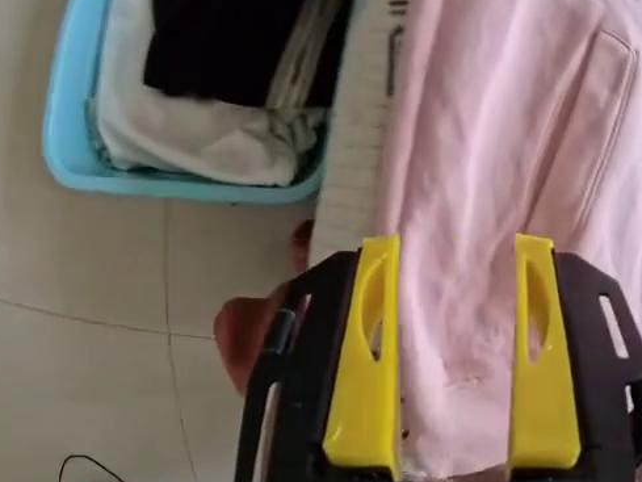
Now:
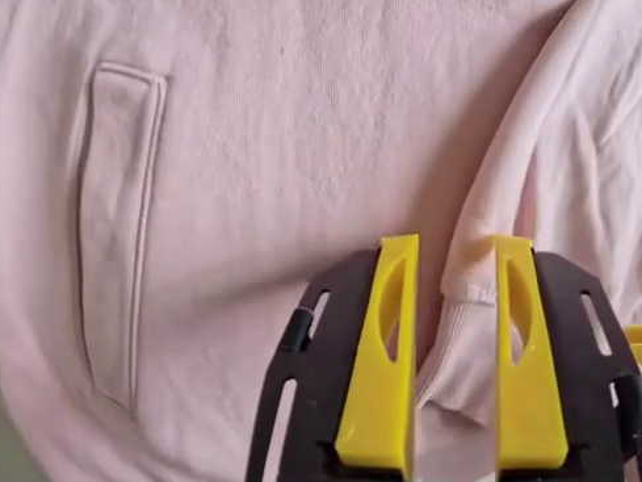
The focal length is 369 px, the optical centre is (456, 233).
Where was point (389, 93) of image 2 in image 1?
out of view
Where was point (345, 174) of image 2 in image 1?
out of view
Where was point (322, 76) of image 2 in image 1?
out of view
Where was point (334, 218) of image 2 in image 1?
out of view
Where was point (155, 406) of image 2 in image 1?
[588, 239]
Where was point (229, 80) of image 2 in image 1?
out of view
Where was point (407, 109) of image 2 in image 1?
out of view
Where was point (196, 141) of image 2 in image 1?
out of view
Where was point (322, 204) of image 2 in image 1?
out of view
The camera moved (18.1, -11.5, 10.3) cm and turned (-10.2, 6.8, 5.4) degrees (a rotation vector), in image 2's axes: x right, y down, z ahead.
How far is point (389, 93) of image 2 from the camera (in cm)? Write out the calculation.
Match in image 1: out of view, so can't triangulate
Depth by eye ≈ 14.1 cm
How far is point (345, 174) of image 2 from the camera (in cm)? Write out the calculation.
Match in image 1: out of view, so can't triangulate
Depth by eye ≈ 14.1 cm
